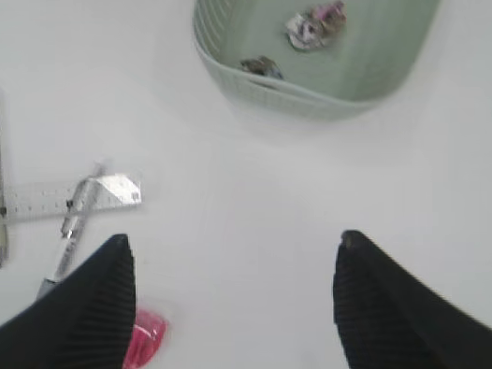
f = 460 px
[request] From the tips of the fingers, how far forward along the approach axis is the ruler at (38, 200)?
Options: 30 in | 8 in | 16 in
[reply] 8 in
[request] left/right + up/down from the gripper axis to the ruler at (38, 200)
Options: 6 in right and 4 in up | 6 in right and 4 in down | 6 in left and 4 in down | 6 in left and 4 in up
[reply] 6 in left and 4 in down
